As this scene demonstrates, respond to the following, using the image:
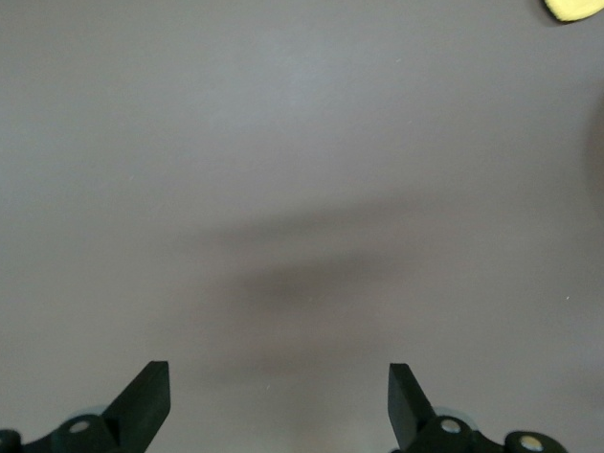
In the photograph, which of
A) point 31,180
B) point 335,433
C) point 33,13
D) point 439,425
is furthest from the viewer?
point 335,433

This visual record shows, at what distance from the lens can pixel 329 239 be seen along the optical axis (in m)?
0.50

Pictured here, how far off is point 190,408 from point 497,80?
0.63 meters

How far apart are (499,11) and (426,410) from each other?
49.5 centimetres

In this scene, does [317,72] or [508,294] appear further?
[508,294]

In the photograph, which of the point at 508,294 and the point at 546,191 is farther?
the point at 508,294

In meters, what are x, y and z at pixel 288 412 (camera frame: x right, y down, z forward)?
(-0.021, 0.288, 0.569)

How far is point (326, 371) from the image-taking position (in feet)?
1.81

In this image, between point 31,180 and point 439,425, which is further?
point 31,180

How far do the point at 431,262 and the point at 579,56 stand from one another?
0.31 m

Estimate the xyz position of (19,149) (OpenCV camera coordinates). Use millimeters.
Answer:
(-364, -99, 477)

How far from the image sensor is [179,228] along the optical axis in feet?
1.64

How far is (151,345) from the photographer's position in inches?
21.29

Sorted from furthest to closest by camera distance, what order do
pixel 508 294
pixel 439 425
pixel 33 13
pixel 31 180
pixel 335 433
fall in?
pixel 335 433 → pixel 508 294 → pixel 31 180 → pixel 33 13 → pixel 439 425

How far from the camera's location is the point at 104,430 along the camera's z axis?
10.2 centimetres

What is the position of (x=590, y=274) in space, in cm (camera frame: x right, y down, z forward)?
(41.0, 6.8, 52.0)

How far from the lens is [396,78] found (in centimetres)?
45.8

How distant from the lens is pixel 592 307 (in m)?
0.53

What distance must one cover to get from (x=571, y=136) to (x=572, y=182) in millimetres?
61

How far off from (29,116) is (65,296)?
0.24m

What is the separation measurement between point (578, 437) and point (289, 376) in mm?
475

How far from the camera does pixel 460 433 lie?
99 mm

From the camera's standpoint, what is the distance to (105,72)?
17.93 inches
